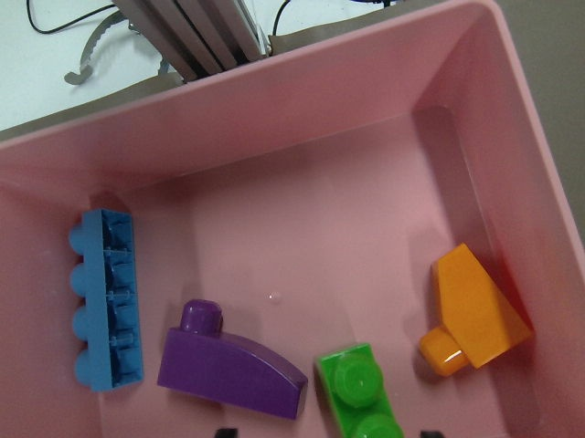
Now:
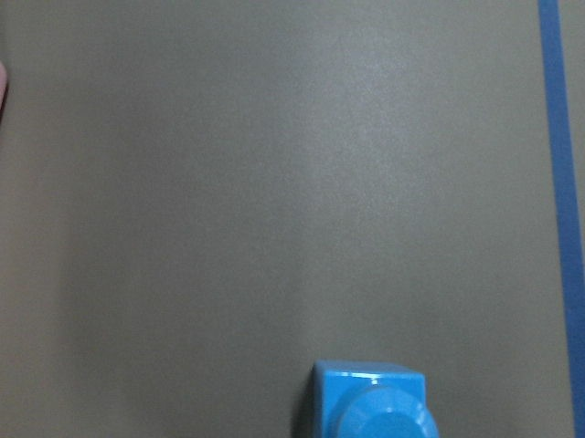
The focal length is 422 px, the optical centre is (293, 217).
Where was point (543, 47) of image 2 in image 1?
out of view
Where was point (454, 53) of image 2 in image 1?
out of view
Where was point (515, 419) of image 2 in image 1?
out of view
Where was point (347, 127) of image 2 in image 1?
out of view
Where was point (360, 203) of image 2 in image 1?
out of view
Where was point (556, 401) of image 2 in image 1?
out of view
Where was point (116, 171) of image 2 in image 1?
[554, 142]
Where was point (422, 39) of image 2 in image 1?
out of view
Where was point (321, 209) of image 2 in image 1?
out of view
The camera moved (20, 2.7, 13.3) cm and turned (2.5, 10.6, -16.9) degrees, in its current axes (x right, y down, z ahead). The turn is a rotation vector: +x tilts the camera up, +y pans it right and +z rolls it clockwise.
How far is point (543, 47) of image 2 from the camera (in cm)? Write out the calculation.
In image 1: out of view, so can't triangulate
Depth by eye ≈ 20.0 cm
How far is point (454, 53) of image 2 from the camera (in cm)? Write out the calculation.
In image 1: out of view, so can't triangulate
Depth by eye ≈ 19.8 cm
